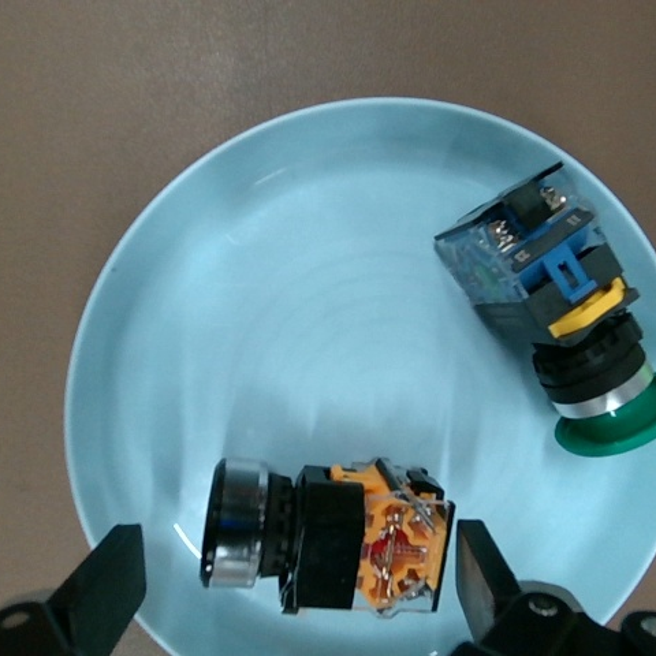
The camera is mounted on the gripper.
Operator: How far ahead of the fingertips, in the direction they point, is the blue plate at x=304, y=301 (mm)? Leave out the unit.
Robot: 8
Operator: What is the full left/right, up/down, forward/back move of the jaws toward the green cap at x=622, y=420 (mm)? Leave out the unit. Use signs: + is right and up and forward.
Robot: (+91, +39, -13)
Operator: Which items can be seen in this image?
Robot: A light blue plate, two push-button switches and the black fingers of a gripper are in view above a brown surface.
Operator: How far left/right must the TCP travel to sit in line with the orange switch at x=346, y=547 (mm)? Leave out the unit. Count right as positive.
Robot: +13
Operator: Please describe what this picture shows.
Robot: The picture shows a top-down view of a light blue plate on a brown surface holding two electrical push-button switches, one with a green cap and one with an orange body, with black gripper fingers at the lower edge.
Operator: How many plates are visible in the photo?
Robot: One plate.
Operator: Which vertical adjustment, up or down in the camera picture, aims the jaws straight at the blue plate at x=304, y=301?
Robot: up
